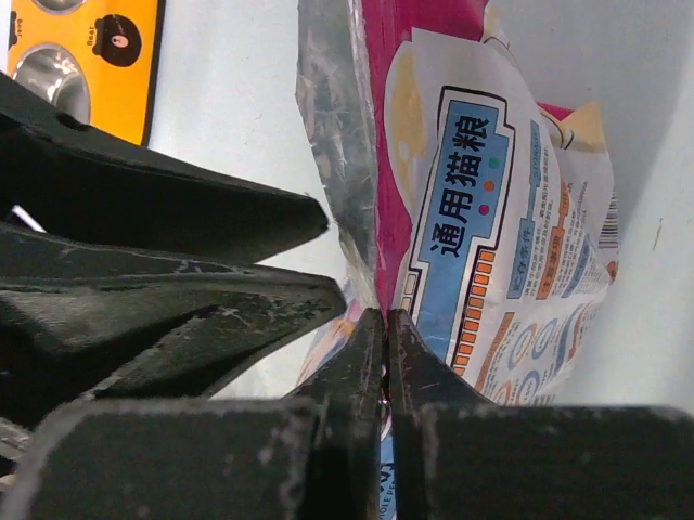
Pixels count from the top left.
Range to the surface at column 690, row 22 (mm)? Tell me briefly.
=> In camera coordinates, the surface at column 690, row 22 has a depth of 315 millimetres.
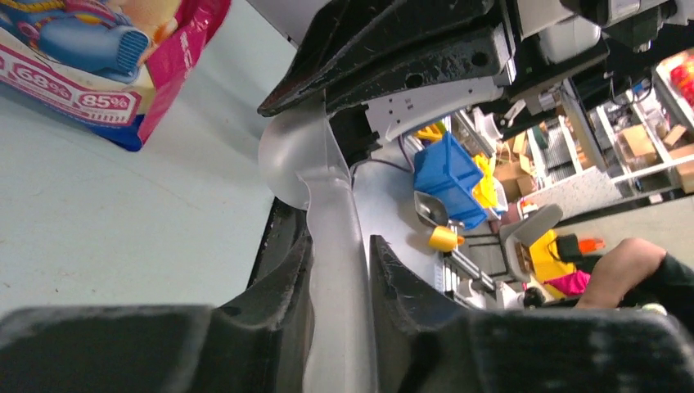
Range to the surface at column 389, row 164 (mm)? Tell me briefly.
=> In camera coordinates, the surface at column 389, row 164 has a depth of 859 millimetres.
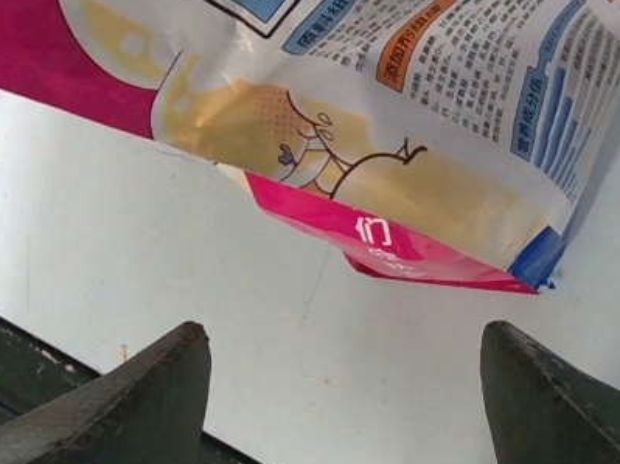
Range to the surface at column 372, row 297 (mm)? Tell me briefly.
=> In camera coordinates, the surface at column 372, row 297 has a depth of 412 millimetres.
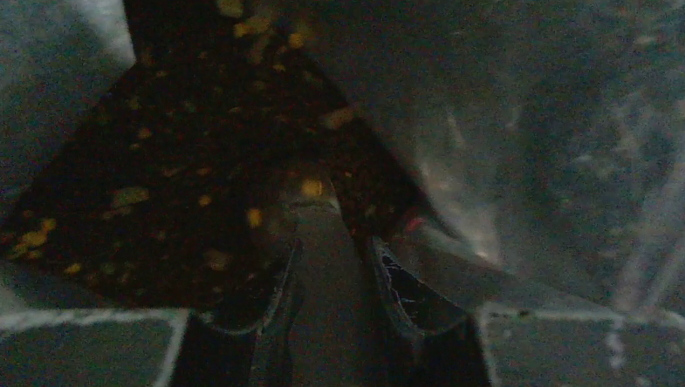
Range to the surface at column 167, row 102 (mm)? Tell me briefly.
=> In camera coordinates, the surface at column 167, row 102 has a depth of 205 millimetres.
